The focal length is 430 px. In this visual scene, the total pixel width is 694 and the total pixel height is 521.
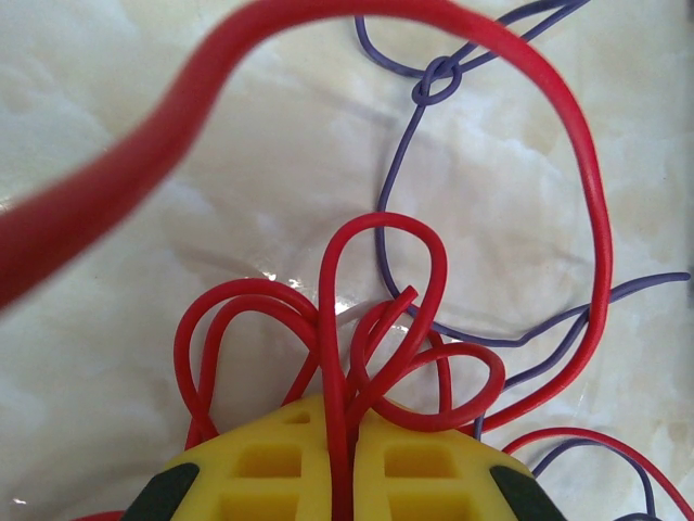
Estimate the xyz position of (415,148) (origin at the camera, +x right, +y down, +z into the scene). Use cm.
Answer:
(1.8, -2.7, 9.9)

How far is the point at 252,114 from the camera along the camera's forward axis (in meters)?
0.09

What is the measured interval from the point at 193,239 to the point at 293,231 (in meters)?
0.02

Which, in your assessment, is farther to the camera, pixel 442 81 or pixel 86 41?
pixel 442 81

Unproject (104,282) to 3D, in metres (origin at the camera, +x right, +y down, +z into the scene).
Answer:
(-0.044, 0.003, 0.079)

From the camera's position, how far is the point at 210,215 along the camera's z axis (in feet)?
0.28

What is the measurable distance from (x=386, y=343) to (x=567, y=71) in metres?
0.09

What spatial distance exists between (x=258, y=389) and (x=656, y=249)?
125 millimetres

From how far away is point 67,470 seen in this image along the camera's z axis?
3.10 inches

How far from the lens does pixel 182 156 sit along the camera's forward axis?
0.269 ft

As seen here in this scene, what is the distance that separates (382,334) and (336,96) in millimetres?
53

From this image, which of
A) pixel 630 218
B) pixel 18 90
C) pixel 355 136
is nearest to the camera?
pixel 18 90

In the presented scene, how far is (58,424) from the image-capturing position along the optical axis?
7.8 centimetres

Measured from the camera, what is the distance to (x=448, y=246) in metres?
0.10

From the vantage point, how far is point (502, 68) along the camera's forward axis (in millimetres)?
106

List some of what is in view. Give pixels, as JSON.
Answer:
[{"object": "red wire", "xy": [601, 223]}]

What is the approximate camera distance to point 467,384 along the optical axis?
4.28 inches
